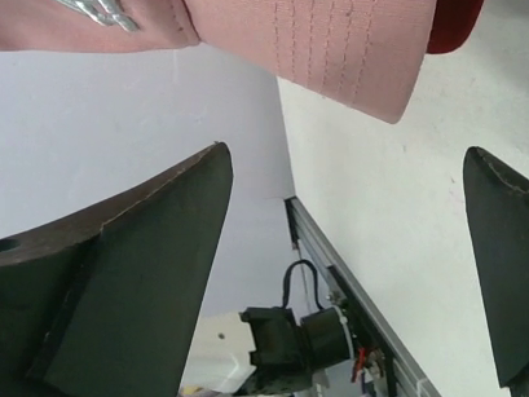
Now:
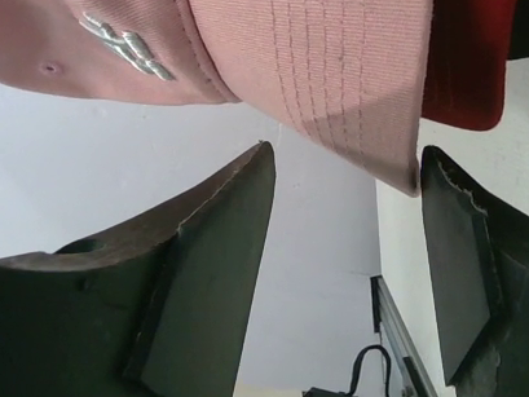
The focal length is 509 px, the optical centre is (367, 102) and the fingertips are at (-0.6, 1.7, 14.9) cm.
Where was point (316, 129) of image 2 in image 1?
[307, 73]
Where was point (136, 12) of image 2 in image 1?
out of view
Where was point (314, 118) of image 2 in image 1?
[309, 64]
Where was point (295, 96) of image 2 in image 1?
[291, 45]
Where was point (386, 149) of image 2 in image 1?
[384, 91]
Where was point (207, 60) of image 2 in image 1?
[183, 10]
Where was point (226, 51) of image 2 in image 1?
[211, 3]
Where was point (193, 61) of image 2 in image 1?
[169, 13]
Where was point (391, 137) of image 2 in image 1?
[392, 82]
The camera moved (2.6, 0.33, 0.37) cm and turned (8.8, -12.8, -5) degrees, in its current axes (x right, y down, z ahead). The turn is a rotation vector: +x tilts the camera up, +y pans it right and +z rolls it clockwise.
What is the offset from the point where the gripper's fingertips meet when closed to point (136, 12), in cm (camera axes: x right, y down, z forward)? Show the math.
Match in image 1: out of view, so can't triangulate
Estimated depth ≈ 13.0 cm
Right of the camera = (x − centre x) × depth ÷ focal length = (136 − 367) × 13.0 ÷ 509 = -5.9 cm
Down from the camera = (y − centre y) × depth ÷ focal length = (12 − 102) × 13.0 ÷ 509 = -2.3 cm
From the fingertips = (right, down, depth) − fingertips = (-5.9, -2.3, 13.0) − (-0.6, 1.7, 14.9) = (-5.3, -4.0, -1.9) cm
Would the fingertips close on that exact spot? no
